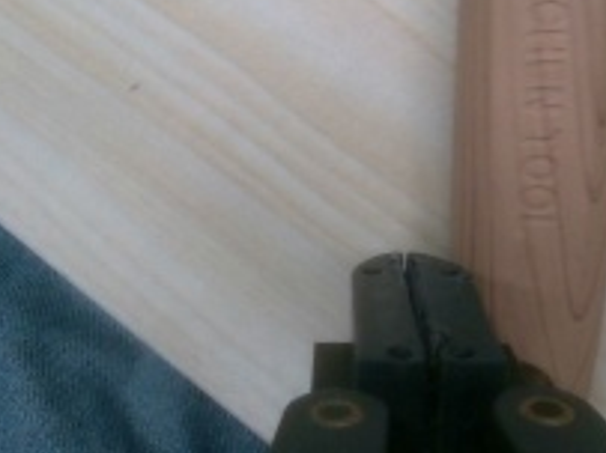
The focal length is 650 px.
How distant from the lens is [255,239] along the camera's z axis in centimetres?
14.3

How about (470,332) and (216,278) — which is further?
(216,278)

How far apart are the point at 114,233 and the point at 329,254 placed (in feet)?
0.167

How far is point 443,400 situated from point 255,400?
7.8 centimetres

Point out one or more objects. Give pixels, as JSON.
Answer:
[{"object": "table", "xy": [162, 70]}]

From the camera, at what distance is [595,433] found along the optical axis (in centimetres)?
6.5

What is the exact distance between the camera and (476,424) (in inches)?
3.00

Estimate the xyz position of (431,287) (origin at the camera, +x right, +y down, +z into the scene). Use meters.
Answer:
(0.018, 0.009, 0.092)

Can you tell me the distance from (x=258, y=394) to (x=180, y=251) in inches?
1.45

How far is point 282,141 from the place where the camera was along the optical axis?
14.0 centimetres

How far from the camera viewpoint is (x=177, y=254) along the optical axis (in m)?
0.149

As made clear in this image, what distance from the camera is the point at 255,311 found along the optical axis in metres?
0.145

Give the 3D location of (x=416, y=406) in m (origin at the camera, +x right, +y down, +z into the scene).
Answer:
(0.014, 0.022, 0.078)

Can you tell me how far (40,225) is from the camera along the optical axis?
15.7cm

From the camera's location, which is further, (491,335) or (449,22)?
(449,22)

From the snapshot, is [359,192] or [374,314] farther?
[359,192]

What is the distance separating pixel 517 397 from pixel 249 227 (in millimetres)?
83

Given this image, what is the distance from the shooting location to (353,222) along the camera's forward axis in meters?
0.137
